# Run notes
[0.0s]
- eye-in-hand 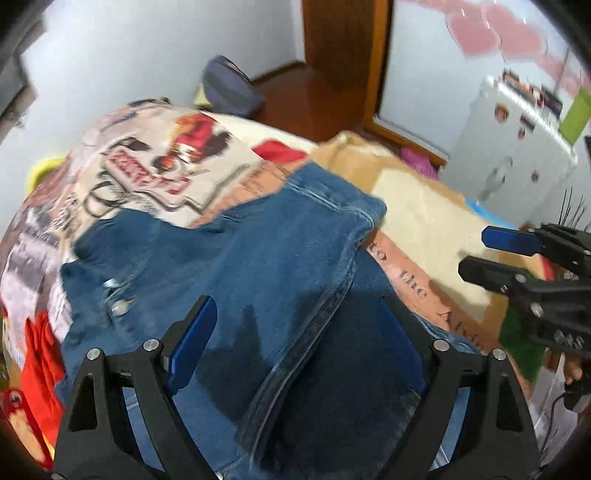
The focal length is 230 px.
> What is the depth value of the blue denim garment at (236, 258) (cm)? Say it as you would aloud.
Twenty centimetres.
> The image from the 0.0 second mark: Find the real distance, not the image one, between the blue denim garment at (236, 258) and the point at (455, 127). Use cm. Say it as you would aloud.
One hundred five centimetres.
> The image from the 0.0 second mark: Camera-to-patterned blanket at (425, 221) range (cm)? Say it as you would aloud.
Twenty-three centimetres.
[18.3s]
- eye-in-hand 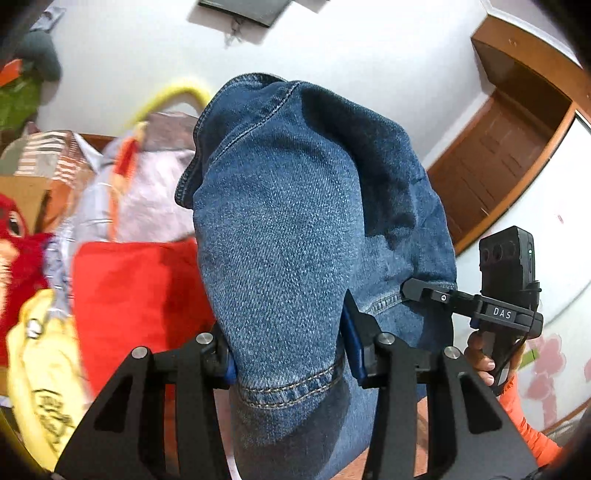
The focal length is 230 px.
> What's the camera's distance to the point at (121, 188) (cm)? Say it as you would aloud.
Thirty centimetres.
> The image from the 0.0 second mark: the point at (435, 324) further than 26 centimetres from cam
No.
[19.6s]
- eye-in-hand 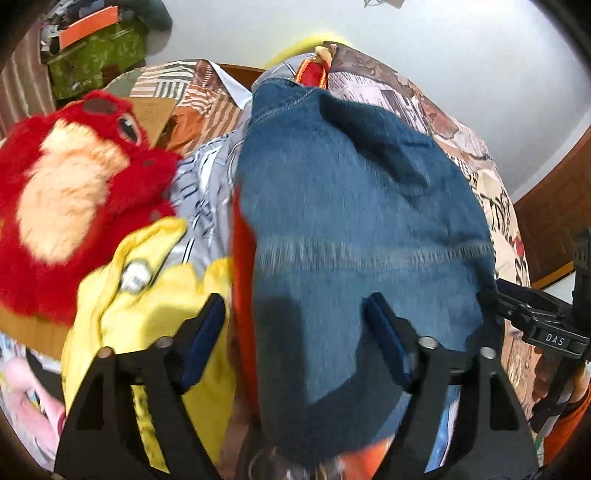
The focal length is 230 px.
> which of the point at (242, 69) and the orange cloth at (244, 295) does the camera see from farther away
The point at (242, 69).
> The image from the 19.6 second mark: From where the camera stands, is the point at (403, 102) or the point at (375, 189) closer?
The point at (375, 189).
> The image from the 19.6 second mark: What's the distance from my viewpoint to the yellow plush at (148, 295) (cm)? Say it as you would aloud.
Fifteen centimetres.
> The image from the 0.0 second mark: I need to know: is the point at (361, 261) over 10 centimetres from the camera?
Yes.
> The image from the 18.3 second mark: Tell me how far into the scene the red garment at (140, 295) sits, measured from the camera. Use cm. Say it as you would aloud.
Twenty-five centimetres.
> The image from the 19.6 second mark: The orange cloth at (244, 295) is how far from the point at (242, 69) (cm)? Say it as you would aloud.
Sixty-seven centimetres.
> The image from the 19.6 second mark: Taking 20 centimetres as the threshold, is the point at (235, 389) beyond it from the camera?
No.
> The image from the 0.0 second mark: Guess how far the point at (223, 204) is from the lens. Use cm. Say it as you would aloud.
Twenty-six centimetres.
